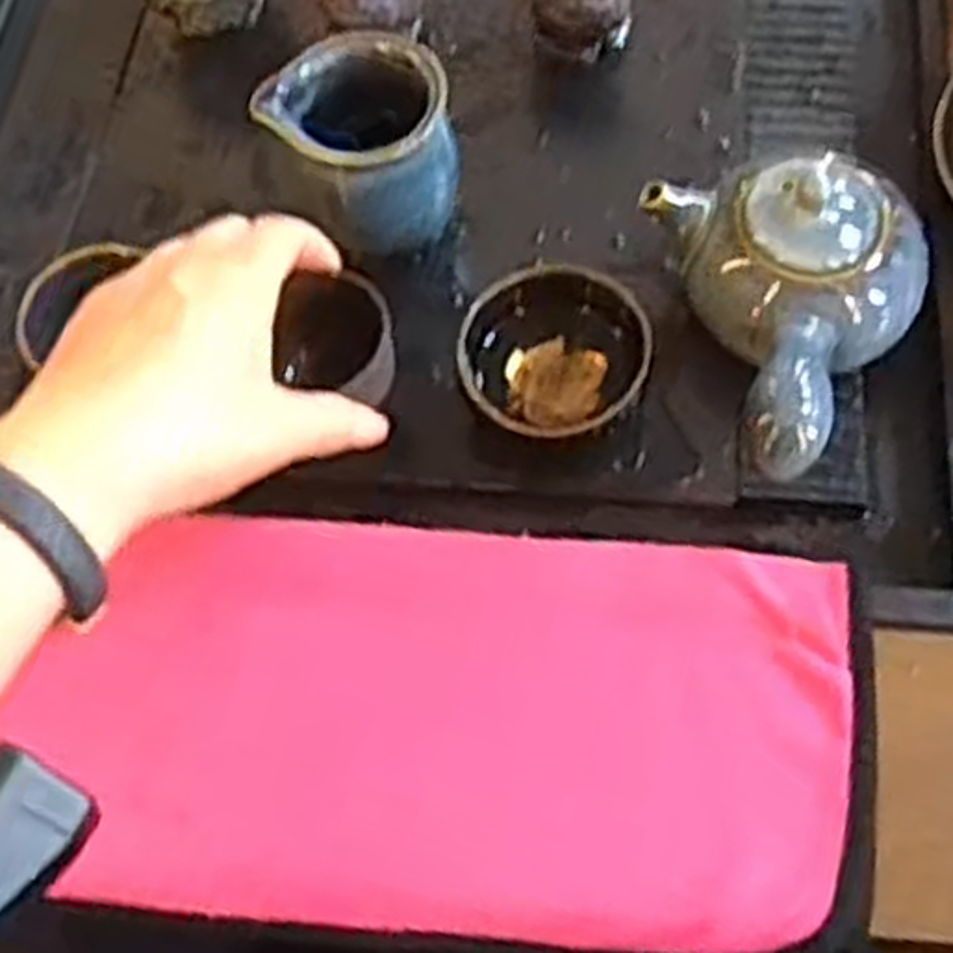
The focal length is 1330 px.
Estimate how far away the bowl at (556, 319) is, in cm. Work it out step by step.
Edge pixels: (455, 352), (654, 352)
Real span ≈ 7.9 cm
Apparent span = 654 − 455 = 199 px
Distance = focal length × real span / apparent span = 1330 × 7.9 / 199 = 52.8 cm
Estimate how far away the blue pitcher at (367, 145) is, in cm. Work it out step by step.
Edge pixels: (354, 32), (354, 257)
Real span ≈ 9.4 cm
Apparent span = 257 − 32 = 225 px
Distance = focal length × real span / apparent span = 1330 × 9.4 / 225 = 55.6 cm
